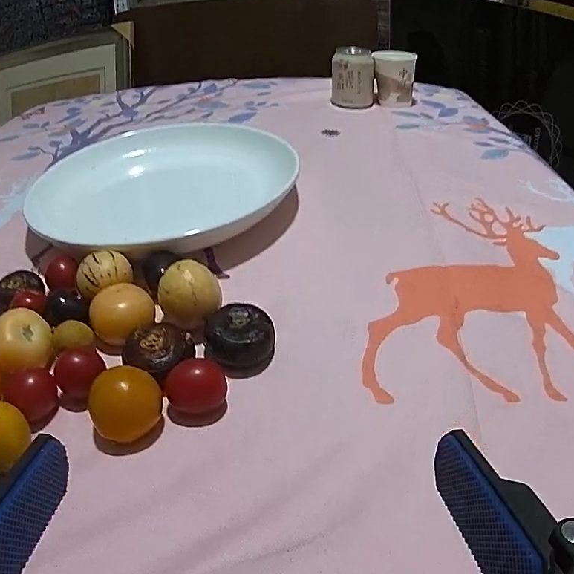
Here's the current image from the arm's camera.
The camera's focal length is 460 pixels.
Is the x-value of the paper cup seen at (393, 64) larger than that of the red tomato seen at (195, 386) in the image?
Yes.
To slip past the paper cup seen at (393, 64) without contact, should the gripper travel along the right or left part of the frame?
Left.
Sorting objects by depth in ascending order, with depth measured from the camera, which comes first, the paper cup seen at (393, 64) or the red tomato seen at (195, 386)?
The red tomato.
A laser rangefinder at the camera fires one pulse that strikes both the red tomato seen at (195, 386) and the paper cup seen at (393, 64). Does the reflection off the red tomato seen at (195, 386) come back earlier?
Yes.
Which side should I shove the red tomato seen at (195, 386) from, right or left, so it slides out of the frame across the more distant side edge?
Left.
